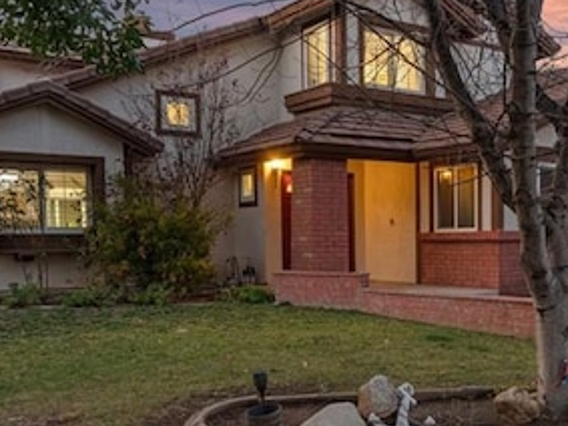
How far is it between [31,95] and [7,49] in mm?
4008

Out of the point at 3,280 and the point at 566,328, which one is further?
the point at 3,280

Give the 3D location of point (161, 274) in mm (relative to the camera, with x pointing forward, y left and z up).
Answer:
(13476, 2210, -1135)

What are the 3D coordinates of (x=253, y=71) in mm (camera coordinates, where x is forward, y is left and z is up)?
(16684, 648, 3279)

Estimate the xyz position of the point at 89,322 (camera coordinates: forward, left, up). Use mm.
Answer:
(11247, 2915, -1670)

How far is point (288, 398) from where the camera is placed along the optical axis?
6.31 meters

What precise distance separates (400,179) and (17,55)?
9.70 m

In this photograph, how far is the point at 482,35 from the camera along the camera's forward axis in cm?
622

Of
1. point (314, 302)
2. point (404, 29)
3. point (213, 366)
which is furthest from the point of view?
point (314, 302)

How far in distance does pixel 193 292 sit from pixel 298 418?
812 centimetres

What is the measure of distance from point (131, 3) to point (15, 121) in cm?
1053

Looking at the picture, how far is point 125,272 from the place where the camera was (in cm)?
1343

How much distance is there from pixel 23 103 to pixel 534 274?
11516mm

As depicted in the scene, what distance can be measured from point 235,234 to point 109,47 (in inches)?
474

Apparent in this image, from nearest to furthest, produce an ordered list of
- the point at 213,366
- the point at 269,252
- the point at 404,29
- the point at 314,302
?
the point at 404,29 → the point at 213,366 → the point at 314,302 → the point at 269,252

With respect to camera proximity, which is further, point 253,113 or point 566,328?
point 253,113

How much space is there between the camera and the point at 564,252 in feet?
18.2

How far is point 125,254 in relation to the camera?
530 inches

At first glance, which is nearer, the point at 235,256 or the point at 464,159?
the point at 464,159

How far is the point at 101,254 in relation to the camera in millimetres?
13528

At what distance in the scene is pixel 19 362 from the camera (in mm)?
8621

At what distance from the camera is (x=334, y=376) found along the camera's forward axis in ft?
24.3

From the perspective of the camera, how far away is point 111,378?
763cm
